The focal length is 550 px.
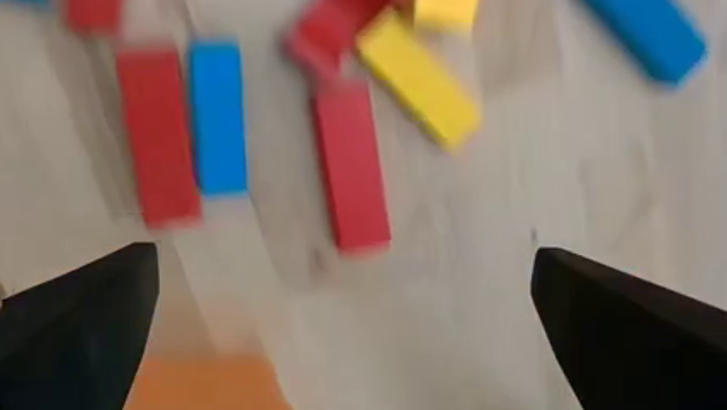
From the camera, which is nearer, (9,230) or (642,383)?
(642,383)

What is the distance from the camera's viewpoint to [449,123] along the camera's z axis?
0.972 feet

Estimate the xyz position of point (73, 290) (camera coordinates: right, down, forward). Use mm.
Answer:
(-43, 13, 77)

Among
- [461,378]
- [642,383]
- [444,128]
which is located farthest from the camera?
[461,378]

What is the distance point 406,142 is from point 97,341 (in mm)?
245

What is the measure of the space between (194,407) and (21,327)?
23.2 centimetres

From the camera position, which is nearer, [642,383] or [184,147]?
[642,383]

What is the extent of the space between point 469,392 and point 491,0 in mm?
239

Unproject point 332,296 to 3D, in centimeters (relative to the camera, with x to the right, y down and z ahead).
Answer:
(-1.9, 5.3, 32.6)

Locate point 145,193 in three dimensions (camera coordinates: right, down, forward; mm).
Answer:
(-110, -6, 267)

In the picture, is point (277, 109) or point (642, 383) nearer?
point (642, 383)

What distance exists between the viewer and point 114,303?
8.4 cm

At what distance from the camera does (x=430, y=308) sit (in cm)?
34.4

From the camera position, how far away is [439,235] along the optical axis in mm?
331

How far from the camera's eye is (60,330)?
6.8 centimetres

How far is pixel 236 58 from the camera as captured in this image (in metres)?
0.259

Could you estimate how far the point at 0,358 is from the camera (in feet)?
0.189

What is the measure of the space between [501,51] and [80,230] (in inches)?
9.75

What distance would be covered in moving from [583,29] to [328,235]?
0.598 ft

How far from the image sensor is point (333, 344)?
1.098 ft

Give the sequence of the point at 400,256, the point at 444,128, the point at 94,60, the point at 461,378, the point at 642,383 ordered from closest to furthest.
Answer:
1. the point at 642,383
2. the point at 94,60
3. the point at 444,128
4. the point at 400,256
5. the point at 461,378

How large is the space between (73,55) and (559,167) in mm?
275

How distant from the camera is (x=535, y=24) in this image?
308mm
